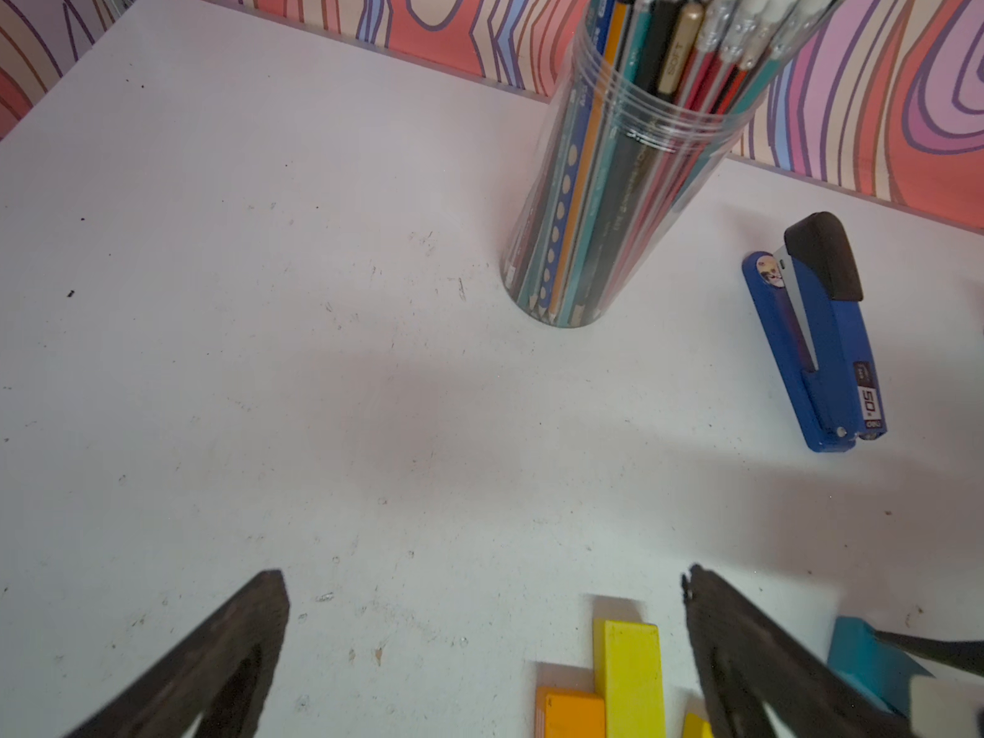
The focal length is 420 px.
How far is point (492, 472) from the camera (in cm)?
23.3
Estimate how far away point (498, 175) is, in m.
0.329
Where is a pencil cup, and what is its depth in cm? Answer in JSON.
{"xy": [635, 152], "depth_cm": 17.0}
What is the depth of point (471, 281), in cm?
28.2
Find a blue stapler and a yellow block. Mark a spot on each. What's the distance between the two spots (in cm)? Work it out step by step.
Blue stapler: pixel (804, 281), depth: about 28.9 cm
Yellow block: pixel (626, 649), depth: about 19.9 cm
Gap across the image: about 23.7 cm
Depth gap = 28.9 - 19.9 = 9.0 cm
Total distance = sqrt(gap across the image^2 + depth gap^2) = sqrt(23.7^2 + 9.0^2) = 25.4 cm
